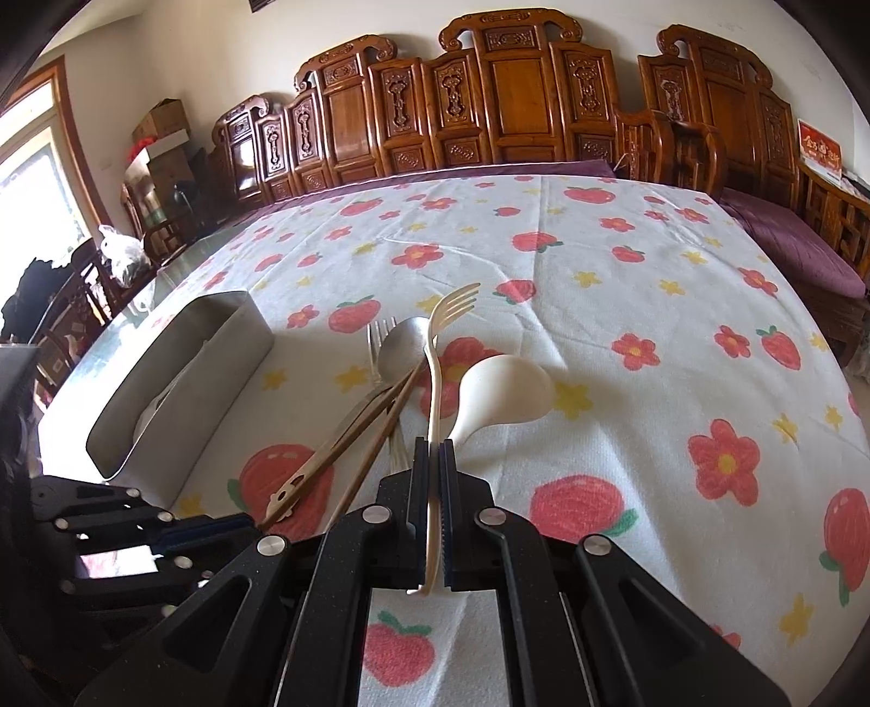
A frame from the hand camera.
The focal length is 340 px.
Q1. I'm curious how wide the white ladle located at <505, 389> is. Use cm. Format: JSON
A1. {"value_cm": 3.8}

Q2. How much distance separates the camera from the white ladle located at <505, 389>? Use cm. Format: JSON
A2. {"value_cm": 17.4}

